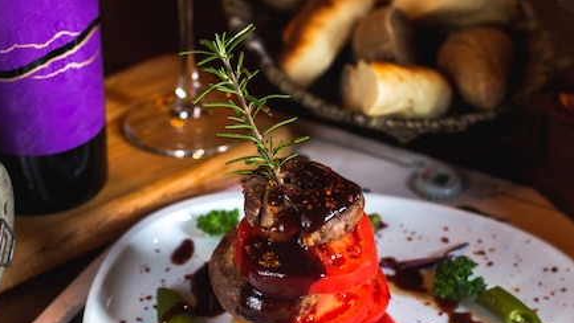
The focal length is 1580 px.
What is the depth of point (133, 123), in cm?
104.0
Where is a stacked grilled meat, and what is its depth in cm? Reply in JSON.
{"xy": [308, 274], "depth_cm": 77.9}
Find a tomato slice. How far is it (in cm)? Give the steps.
Location: (306, 261)
Edges: (235, 262), (377, 260)
Size in pixels = sqrt((377 - 235)**2 + (262 - 260)**2) = 142 px
True size ~ 7.0 cm
Distance from the camera = focal length * true size / size in pixels = 1580 * 7.0 / 142 = 77.9 cm
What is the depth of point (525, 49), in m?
1.049
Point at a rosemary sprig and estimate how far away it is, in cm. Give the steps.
Location: (244, 106)
Edges: (212, 40), (280, 183)
Size in pixels = sqrt((280 - 212)**2 + (183 - 40)**2) = 158 px
True size ~ 8.0 cm
Distance from the camera = focal length * true size / size in pixels = 1580 * 8.0 / 158 = 80.0 cm
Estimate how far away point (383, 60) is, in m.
1.014
